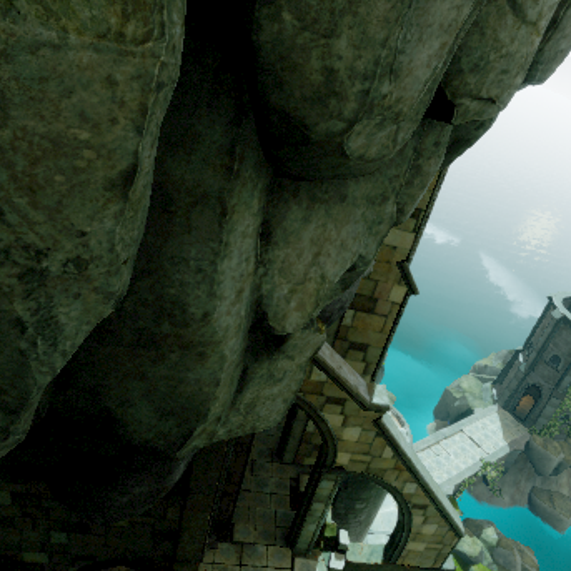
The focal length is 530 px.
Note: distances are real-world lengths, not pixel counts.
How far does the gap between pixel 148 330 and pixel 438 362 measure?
6081cm

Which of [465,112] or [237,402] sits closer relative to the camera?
[465,112]

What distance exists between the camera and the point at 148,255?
5191 mm

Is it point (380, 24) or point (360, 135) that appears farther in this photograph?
point (360, 135)

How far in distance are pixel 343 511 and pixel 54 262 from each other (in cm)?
2360

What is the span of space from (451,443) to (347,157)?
37.0 meters

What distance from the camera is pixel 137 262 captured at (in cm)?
520

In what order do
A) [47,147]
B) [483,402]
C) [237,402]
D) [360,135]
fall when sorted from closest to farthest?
[47,147] → [360,135] → [237,402] → [483,402]

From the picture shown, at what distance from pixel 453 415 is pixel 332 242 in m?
41.9

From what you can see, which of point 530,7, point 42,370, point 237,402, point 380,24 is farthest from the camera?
point 237,402

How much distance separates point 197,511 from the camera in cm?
1122

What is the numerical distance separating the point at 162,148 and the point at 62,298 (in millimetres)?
1542

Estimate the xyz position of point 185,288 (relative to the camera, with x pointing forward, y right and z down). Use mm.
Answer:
(5439, -931, 72)

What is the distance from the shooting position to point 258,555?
1810 centimetres

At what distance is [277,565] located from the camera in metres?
17.9

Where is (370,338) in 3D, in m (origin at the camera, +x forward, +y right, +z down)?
(19.01, 3.16, 2.01)

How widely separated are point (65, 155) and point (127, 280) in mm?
1216

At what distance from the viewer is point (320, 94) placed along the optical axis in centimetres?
411

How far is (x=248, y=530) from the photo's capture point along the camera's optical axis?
18756mm

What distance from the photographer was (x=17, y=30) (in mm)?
2900

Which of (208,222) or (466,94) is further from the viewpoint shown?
(466,94)

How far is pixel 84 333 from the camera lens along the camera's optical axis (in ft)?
14.0

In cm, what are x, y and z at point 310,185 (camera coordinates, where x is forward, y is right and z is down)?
(598, 32, -105)
